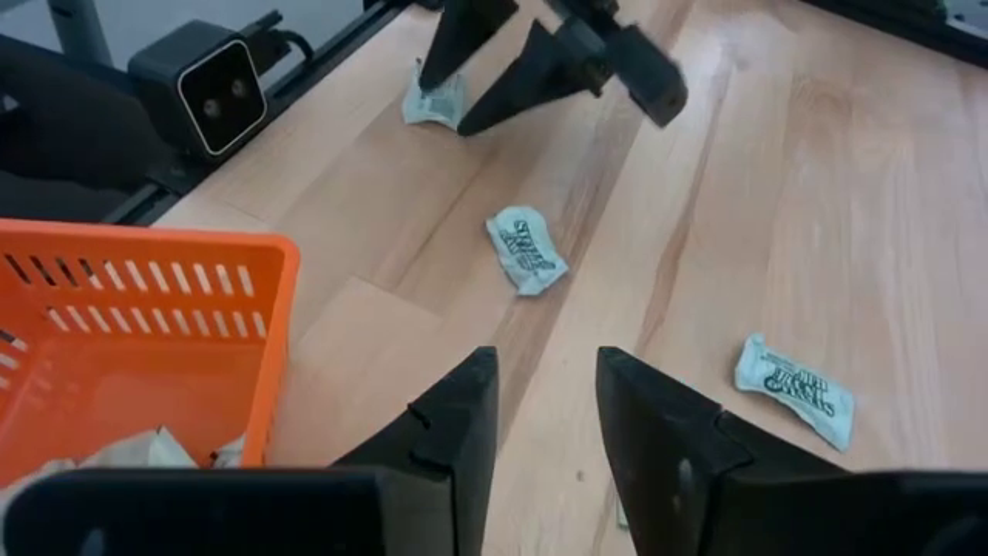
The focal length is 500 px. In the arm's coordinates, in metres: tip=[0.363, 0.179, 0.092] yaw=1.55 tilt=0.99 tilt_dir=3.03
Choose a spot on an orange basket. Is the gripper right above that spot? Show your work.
Orange basket: at (145, 309)
Where the gripper would land: (492, 481)
Gap right in the image ~ -0.131 m
Gap up in the image ~ 0.048 m
Image right, in the arm's axes = (cos(yaw), sin(yaw)) = (cos(1.55), sin(1.55)) = (0.021, 1.000)
Image up, in the arm's axes = (-sin(yaw), cos(yaw)) = (-1.000, 0.021)
Move = gap right * image right + gap up * image up = -0.131 * (0.021, 1.000) + 0.048 * (-1.000, 0.021) = (-0.051, -0.130) m
Goal = tip + move = (0.363, 0.179) + (-0.051, -0.130) = (0.312, 0.049) m
Distance to move = sqrt((-0.051)**2 + (-0.130)**2) = 0.140 m
Lined up (within 0.02 m)? 0.140 >= 0.02, so no
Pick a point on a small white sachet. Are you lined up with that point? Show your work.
Small white sachet: at (769, 376)
Where the gripper would land: (492, 481)
Gap right in the image ~ 0.125 m
Gap up in the image ~ 0.050 m
Image right, in the arm's axes = (cos(yaw), sin(yaw)) = (cos(1.55), sin(1.55)) = (0.021, 1.000)
Image up, in the arm's axes = (-sin(yaw), cos(yaw)) = (-1.000, 0.021)
Move = gap right * image right + gap up * image up = 0.125 * (0.021, 1.000) + 0.050 * (-1.000, 0.021) = (-0.047, 0.126) m
Goal = tip + move = (0.363, 0.179) + (-0.047, 0.126) = (0.316, 0.305) m
Distance to move = sqrt((-0.047)**2 + 0.126**2) = 0.134 m
Lined up (within 0.02 m)? 0.134 >= 0.02, so no
